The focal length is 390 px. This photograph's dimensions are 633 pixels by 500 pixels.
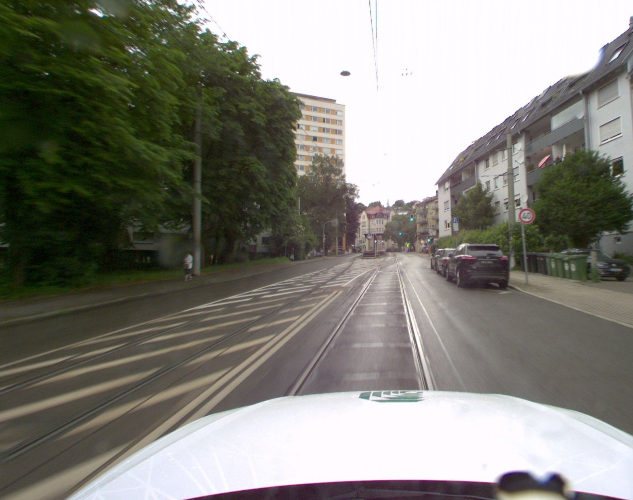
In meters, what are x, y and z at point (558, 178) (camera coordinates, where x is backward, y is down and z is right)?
(-21.89, -4.40, 15.05)

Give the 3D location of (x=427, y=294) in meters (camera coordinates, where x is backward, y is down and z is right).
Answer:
(-12.33, 1.42, 3.69)

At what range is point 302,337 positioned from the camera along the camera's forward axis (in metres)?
7.16

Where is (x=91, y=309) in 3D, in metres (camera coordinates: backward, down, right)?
(-13.13, 1.73, -6.50)

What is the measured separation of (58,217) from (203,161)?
1368 cm

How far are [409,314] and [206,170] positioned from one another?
2034 cm

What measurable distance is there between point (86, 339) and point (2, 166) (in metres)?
7.95

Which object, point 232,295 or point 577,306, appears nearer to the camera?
point 577,306

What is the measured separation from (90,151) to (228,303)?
6.72 m

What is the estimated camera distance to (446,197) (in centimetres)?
5472

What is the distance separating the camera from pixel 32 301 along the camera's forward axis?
47.2 feet

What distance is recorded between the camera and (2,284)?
16184mm

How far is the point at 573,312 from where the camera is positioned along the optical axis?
27.5 ft

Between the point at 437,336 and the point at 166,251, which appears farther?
the point at 166,251

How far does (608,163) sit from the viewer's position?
20374 millimetres

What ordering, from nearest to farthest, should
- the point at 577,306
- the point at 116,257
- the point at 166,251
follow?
the point at 577,306 → the point at 116,257 → the point at 166,251

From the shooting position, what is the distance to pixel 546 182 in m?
22.4

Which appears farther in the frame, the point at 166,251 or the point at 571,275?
the point at 166,251

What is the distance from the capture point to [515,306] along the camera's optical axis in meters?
9.61

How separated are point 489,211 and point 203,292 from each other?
3206cm

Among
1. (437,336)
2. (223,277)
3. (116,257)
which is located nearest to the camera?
(437,336)

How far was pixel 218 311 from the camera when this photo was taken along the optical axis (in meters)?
10.8

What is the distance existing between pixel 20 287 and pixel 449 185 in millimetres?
48927
